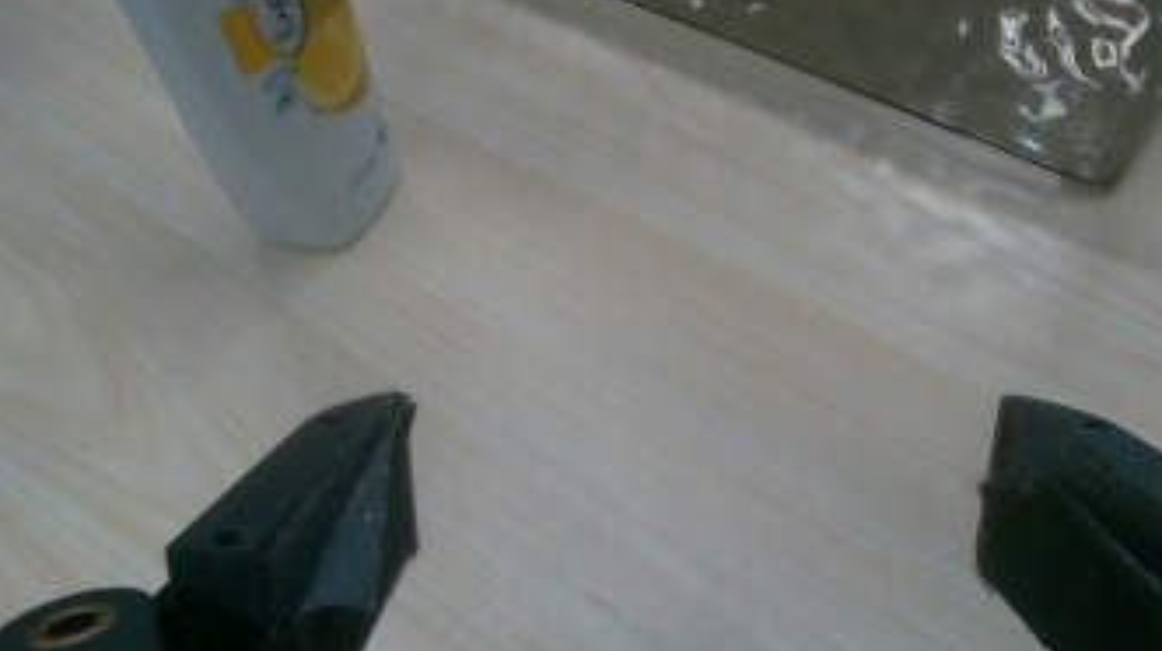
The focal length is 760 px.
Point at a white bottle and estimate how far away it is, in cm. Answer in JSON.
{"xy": [246, 22], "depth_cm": 15.5}
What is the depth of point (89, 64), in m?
0.268
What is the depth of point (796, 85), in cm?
25.5
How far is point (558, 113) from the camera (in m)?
0.247
